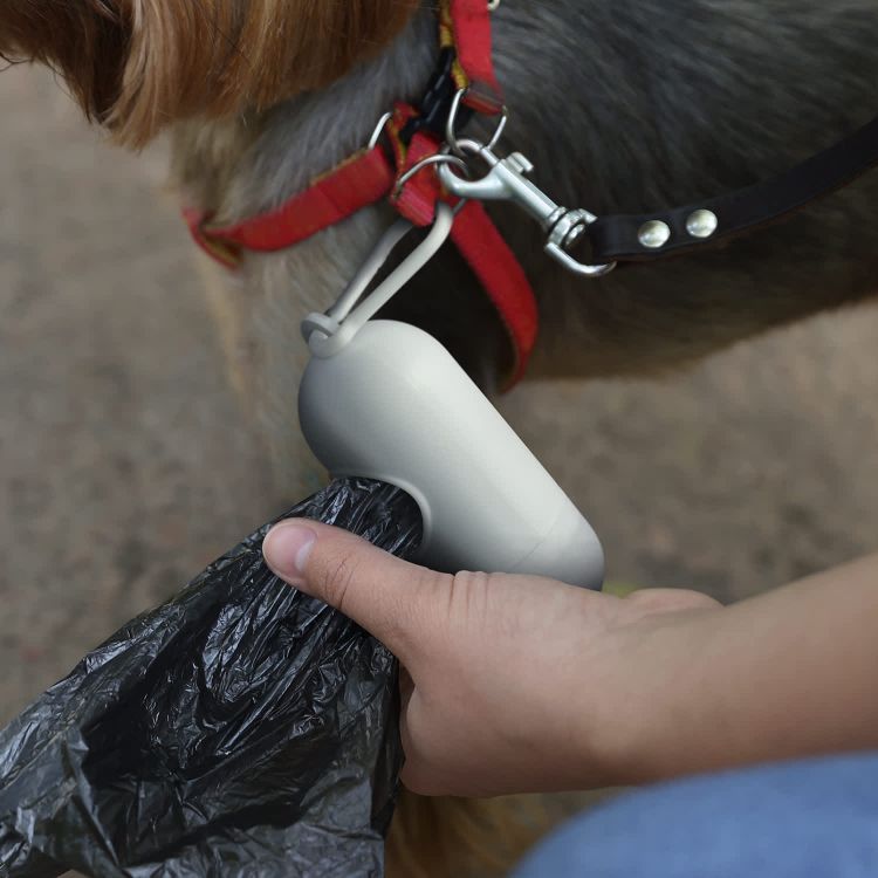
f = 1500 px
Find the depth of the white plastic bag dispenser.
A. 17.5 cm B. 33.6 cm
-> B.
the silver metal ring @ (430,162) further than 20 cm from cam
A. No B. Yes
-> B.
How far is point (666,60) from me, looking through this camera?
A. 169.9 cm B. 105.0 cm C. 64.8 cm D. 40.1 cm
-> D.
If you measured straight from the silver metal ring @ (430,162) to the white plastic bag dispenser @ (436,437) with a ruler, what would you get?
A. 13.8 cm B. 6.7 cm
-> B.
Which would the camera see as farther away: point (621,701) or point (415,345)?
A. point (621,701) B. point (415,345)
-> B.
distance camera point (728,679)
A. 51.6 cm B. 95.4 cm C. 27.9 cm D. 15.1 cm
-> C.
If you measured straight from point (621,701) to point (415,345) with a ruler, what would you get?
A. 9.7 cm B. 5.1 cm
-> A.
